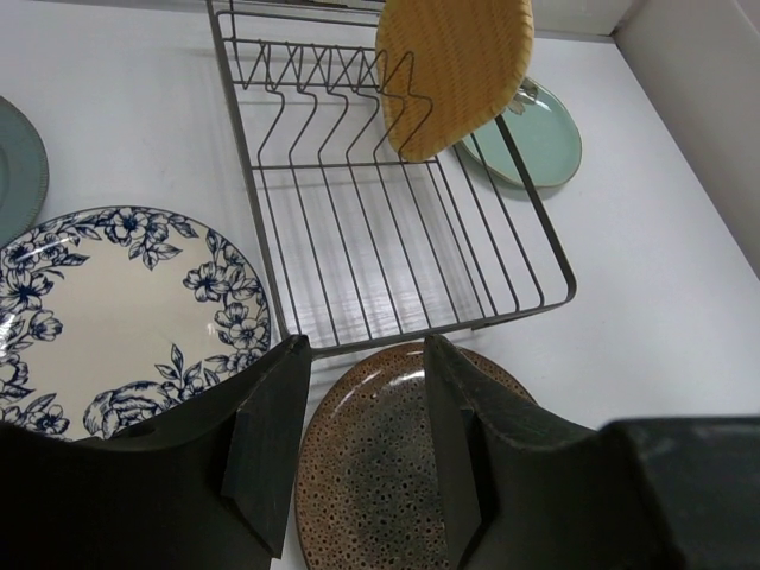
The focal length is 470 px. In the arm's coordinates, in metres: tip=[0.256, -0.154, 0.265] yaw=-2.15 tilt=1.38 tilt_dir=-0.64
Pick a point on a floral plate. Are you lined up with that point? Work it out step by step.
Floral plate: at (133, 309)
Spot straight below the gripper: (278, 452)
Gap right in the image: about -0.124 m
Gap up in the image: about 0.103 m
Image right, in the arm's axes = (cos(yaw), sin(yaw)) = (cos(-2.15), sin(-2.15)) = (-0.547, -0.837)
Image up, in the arm's axes = (-sin(yaw), cos(yaw)) = (0.837, -0.547)
Move = gap right * image right + gap up * image up = -0.124 * (-0.547, -0.837) + 0.103 * (0.837, -0.547) = (0.154, 0.047) m
New position = tip + move = (0.256, -0.154) + (0.154, 0.047) = (0.410, -0.107) m
Distance to move = sqrt(0.154^2 + 0.047^2) = 0.161 m
Lined up (within 0.02 m)? 0.161 >= 0.02, so no
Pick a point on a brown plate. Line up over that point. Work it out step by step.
Brown plate: at (368, 501)
Spot straight below the gripper: (278, 452)
Gap right in the image: about 0.074 m
Gap up in the image: about -0.034 m
Image right, in the arm's axes = (cos(yaw), sin(yaw)) = (cos(-2.15), sin(-2.15)) = (-0.547, -0.837)
Image up, in the arm's axes = (-sin(yaw), cos(yaw)) = (0.837, -0.547)
Move = gap right * image right + gap up * image up = 0.074 * (-0.547, -0.837) + (-0.034) * (0.837, -0.547) = (-0.069, -0.043) m
New position = tip + move = (0.256, -0.154) + (-0.069, -0.043) = (0.187, -0.197) m
Distance to move = sqrt((-0.069)^2 + (-0.043)^2) = 0.081 m
Lined up to begin with (within 0.02 m)? 0.081 >= 0.02, so no
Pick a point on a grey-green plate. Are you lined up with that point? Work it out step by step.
Grey-green plate: at (21, 149)
Spot straight below the gripper: (278, 452)
Gap right in the image: about -0.236 m
Gap up in the image: about 0.228 m
Image right, in the arm's axes = (cos(yaw), sin(yaw)) = (cos(-2.15), sin(-2.15)) = (-0.547, -0.837)
Image up, in the arm's axes = (-sin(yaw), cos(yaw)) = (0.837, -0.547)
Move = gap right * image right + gap up * image up = -0.236 * (-0.547, -0.837) + 0.228 * (0.837, -0.547) = (0.320, 0.073) m
New position = tip + move = (0.256, -0.154) + (0.320, 0.073) = (0.576, -0.081) m
Distance to move = sqrt(0.320^2 + 0.073^2) = 0.328 m
Lined up (within 0.02 m)? 0.328 >= 0.02, so no
